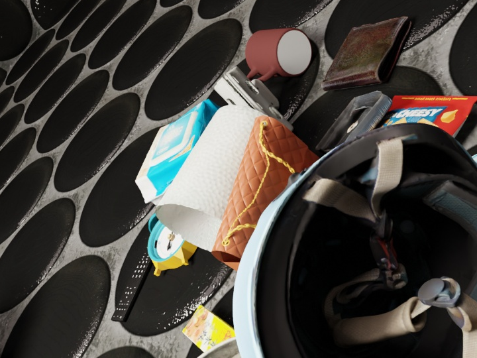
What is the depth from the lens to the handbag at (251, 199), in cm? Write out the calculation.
Opposite edges: (296, 136), (211, 253)
True span across the view ≈ 16.8 cm
Apparent span = √((296 − 211)² + (253 − 136)²) = 145 px
Focal length ≈ 610 px
Distance = focal length × true span ÷ apparent span = 610 × 16.8 ÷ 145 = 70.7 cm
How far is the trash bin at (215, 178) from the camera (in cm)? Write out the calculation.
Opposite edges: (231, 104), (181, 238)
True span across the view ≈ 18.4 cm
Apparent span = √((231 − 181)² + (238 − 104)²) = 143 px
Distance = focal length × true span ÷ apparent span = 610 × 18.4 ÷ 143 = 78.5 cm
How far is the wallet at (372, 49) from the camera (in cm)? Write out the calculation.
Opposite edges: (323, 89), (409, 17)
True span across the view ≈ 15.6 cm
Apparent span = √((409 − 323)² + (89 − 17)²) = 112 px
Distance = focal length × true span ÷ apparent span = 610 × 15.6 ÷ 112 = 85.0 cm
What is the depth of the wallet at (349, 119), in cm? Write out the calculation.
Opposite edges: (376, 91), (325, 153)
True span across the view ≈ 9.8 cm
Apparent span = √((376 − 325)² + (153 − 91)²) = 80 px
Distance = focal length × true span ÷ apparent span = 610 × 9.8 ÷ 80 = 74.7 cm
